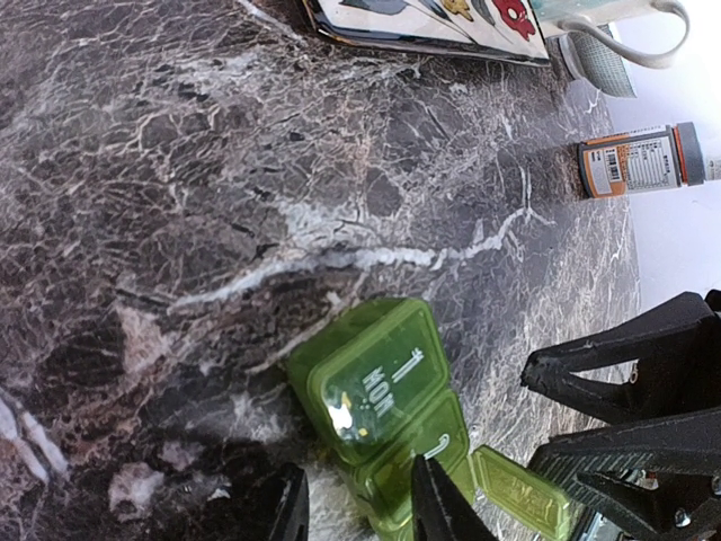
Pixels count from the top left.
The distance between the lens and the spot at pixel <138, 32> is 7 centimeters.
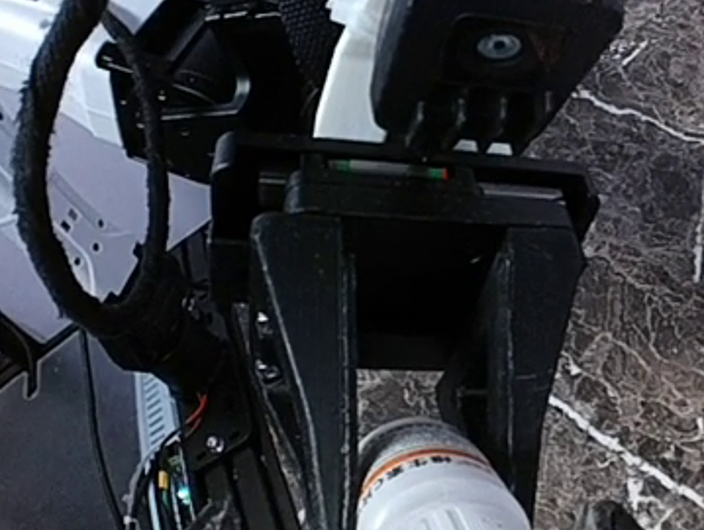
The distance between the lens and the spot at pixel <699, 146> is 47 centimeters.
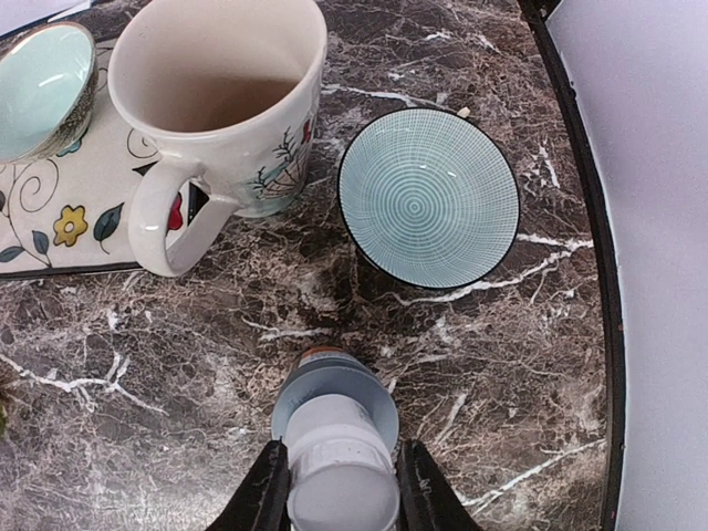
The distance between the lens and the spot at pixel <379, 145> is 22 centimeters.
